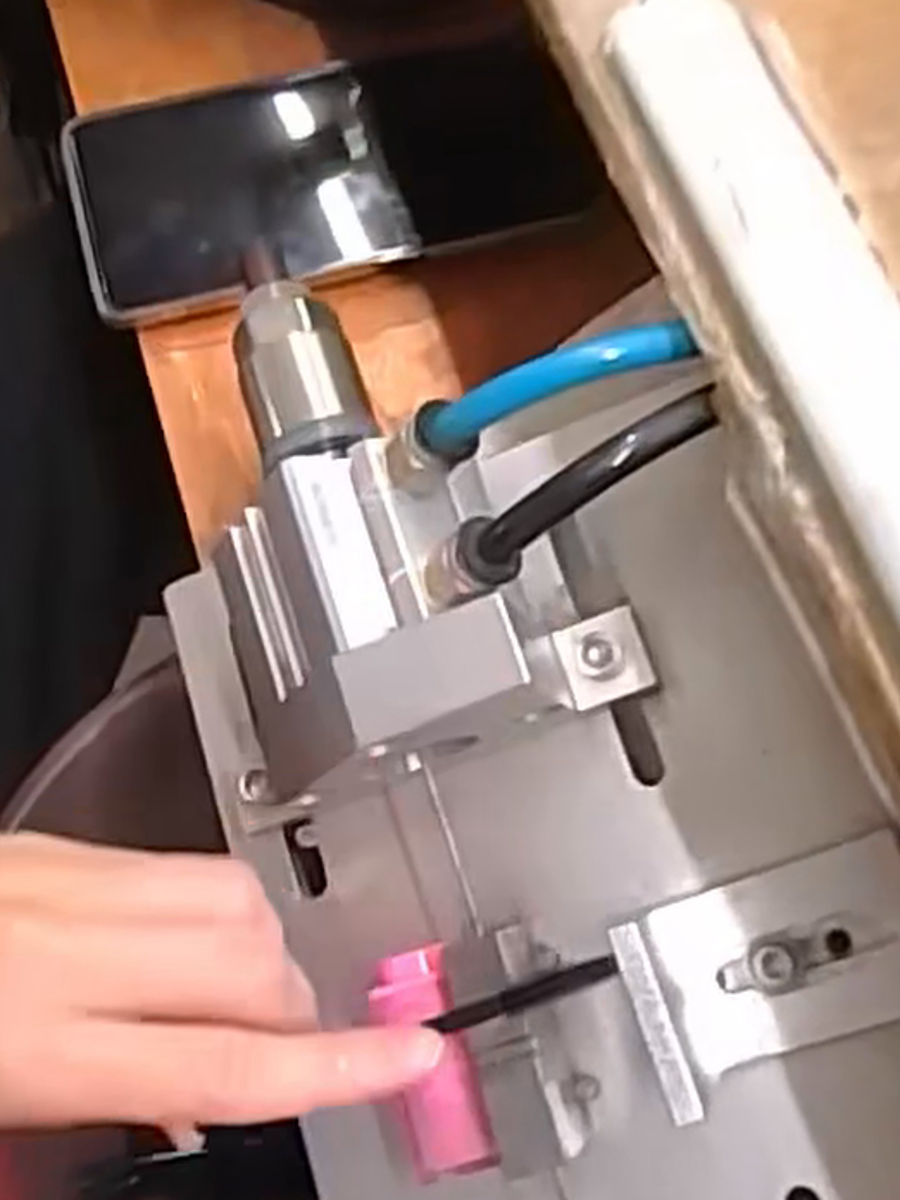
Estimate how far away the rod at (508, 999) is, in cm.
25.1
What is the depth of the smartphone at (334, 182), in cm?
40.0
